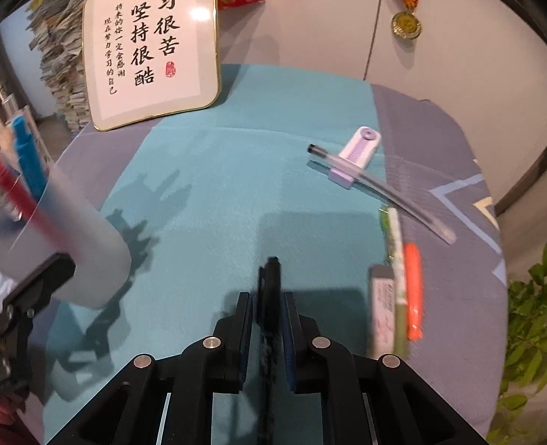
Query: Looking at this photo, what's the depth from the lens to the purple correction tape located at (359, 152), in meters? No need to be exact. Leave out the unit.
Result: 0.18
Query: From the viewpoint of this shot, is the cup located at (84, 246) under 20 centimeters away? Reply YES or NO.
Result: YES
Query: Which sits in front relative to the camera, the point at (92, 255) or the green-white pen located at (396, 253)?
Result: point at (92, 255)
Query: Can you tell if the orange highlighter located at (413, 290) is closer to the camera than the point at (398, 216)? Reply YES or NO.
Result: YES
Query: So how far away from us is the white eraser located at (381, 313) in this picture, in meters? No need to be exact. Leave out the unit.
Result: 0.12
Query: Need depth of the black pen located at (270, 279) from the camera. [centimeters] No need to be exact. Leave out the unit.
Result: 14
